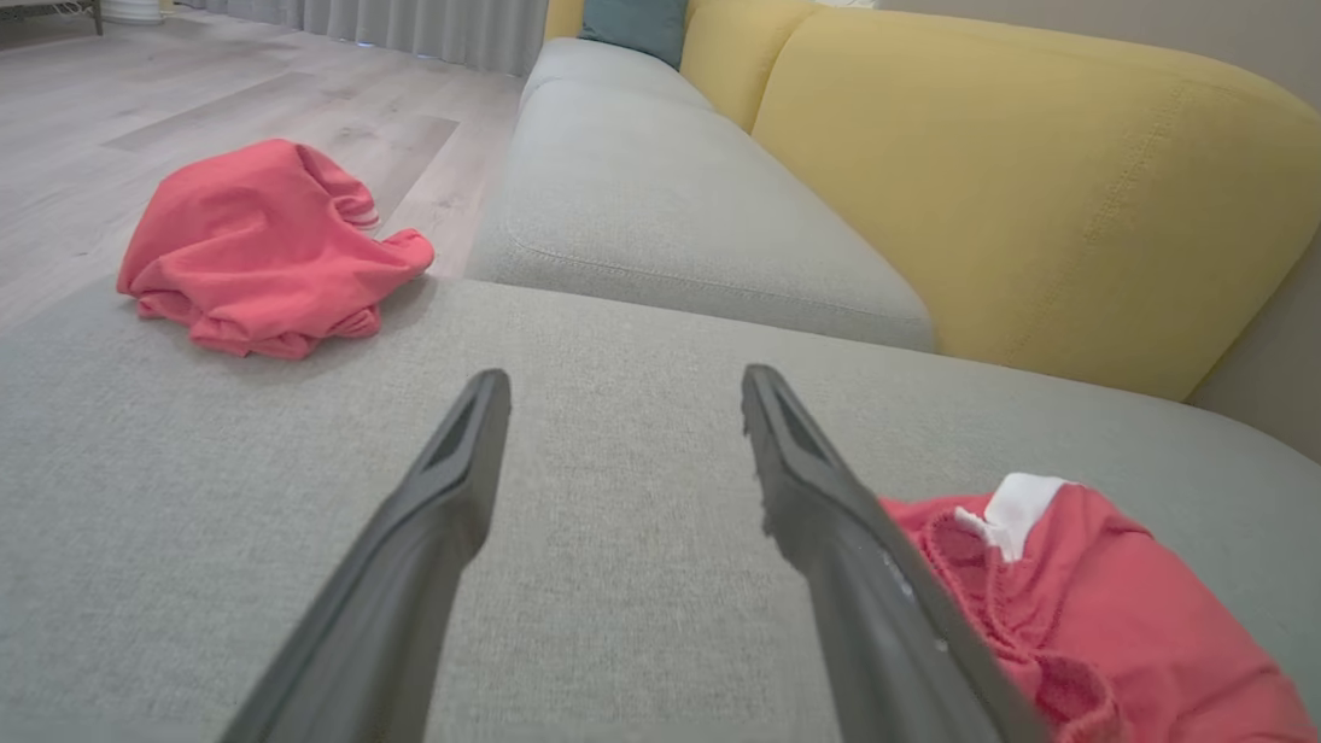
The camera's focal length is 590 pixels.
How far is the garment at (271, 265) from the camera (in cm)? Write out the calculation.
Real size ≈ 15.2 cm
Edge pixels: (163, 180), (362, 337)
Apparent size = √((362 - 163)² + (337 - 180)²) = 253 px
Depth = focal length · real size / apparent size = 590 · 15.2 / 253 = 35.4 cm
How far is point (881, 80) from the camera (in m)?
1.01
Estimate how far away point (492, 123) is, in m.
2.39
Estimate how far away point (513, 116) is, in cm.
258.0
